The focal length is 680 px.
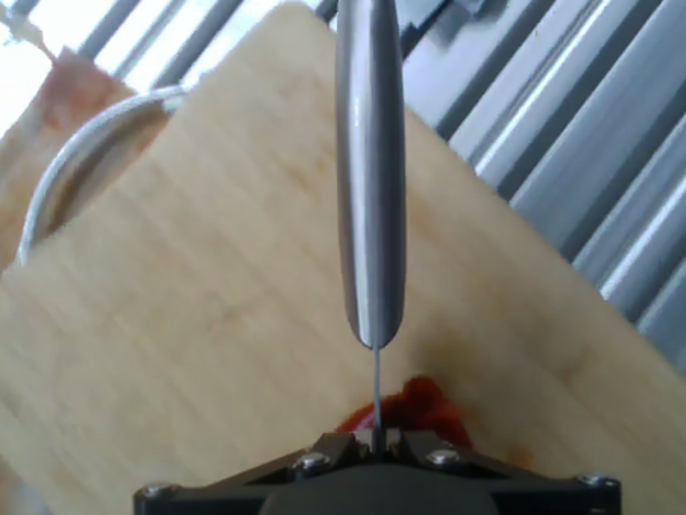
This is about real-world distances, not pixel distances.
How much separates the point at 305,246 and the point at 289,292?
19mm

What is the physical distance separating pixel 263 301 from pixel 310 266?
0.023m

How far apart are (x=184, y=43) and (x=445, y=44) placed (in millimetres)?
123

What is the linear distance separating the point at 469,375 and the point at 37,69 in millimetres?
241

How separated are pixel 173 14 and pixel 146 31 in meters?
0.015

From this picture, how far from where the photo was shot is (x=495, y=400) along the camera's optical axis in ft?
0.864

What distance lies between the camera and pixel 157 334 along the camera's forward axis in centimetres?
27.3

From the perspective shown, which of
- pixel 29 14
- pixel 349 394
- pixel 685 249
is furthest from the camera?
pixel 29 14

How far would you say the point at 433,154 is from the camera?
10.58 inches

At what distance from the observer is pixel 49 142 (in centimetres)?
32.4

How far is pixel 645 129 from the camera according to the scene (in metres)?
0.304

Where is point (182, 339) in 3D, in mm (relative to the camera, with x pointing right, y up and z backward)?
(-62, -32, -272)

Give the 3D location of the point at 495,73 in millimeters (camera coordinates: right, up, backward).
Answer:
(70, 85, -311)

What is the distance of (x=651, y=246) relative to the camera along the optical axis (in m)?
0.301

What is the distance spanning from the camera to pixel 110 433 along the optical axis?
10.77 inches

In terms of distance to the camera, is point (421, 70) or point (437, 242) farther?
point (421, 70)

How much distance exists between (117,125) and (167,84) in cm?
3.1

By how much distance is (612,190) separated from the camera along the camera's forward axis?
0.305 metres

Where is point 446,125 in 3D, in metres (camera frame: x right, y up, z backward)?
(0.048, 0.061, -0.314)

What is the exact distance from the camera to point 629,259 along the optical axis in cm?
30.2

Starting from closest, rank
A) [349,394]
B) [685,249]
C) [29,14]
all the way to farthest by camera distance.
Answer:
1. [349,394]
2. [685,249]
3. [29,14]

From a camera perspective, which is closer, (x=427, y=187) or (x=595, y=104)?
(x=427, y=187)

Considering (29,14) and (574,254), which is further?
(29,14)
